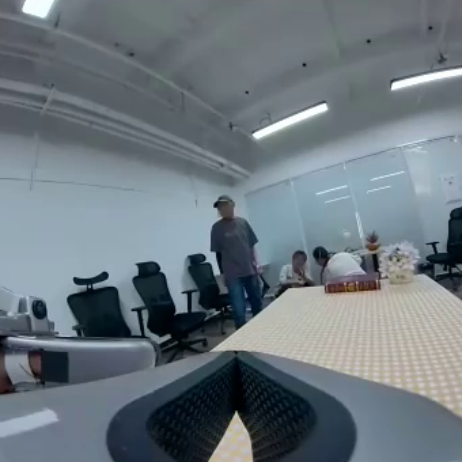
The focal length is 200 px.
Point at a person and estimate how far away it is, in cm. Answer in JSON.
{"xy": [234, 252], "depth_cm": 217.2}
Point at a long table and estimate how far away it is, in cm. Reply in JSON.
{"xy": [415, 329], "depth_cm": 43.3}
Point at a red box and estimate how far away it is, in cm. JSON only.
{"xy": [353, 286], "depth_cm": 91.2}
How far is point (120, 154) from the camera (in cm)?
236.0
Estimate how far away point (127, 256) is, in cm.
223.1
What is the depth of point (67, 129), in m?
1.773
